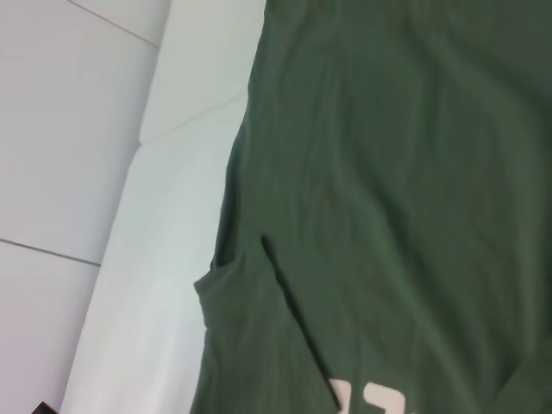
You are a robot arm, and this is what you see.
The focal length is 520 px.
How far away does the surface at (x=47, y=381) sit from the point where this was shot?
[1] 80.0 cm [2] 44.8 cm

[1] 80.0 cm

How far off is the surface at (x=254, y=302) from whoever took this picture?
[1] 149.9 cm [2] 81.8 cm [3] 274.6 cm [4] 44.6 cm

[4] 44.6 cm

What's the depth of the surface at (x=219, y=319) in this frame?
[1] 30.7 cm [2] 47.5 cm

[2] 47.5 cm

How far does the camera sit from the surface at (x=201, y=26)?
[1] 44.1 cm [2] 78.2 cm

[2] 78.2 cm

Camera-wise, the surface at (x=287, y=208) or the surface at (x=18, y=373), which is closer?
[1] the surface at (x=18, y=373) [2] the surface at (x=287, y=208)

[2] the surface at (x=287, y=208)

Say the depth of the surface at (x=426, y=195).
[1] 33.5 cm [2] 56.1 cm [3] 157.3 cm [4] 93.9 cm

[1] 33.5 cm

Please give distance of the surface at (x=219, y=319) from the surface at (x=287, y=208).
[1] 12.0 cm [2] 22.2 cm

[1] 12.0 cm

For the log: distance between the surface at (x=47, y=381) and the surface at (x=254, y=302)?
[1] 51.8 cm [2] 24.0 cm [3] 241.6 cm [4] 111.9 cm

[1] 51.8 cm

